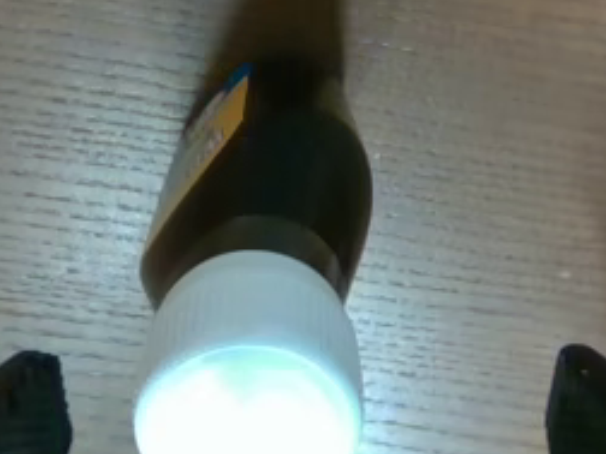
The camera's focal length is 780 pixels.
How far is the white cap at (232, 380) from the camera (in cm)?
9.4
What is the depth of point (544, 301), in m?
0.221
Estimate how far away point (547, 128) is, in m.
0.206
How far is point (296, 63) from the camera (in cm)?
19.5
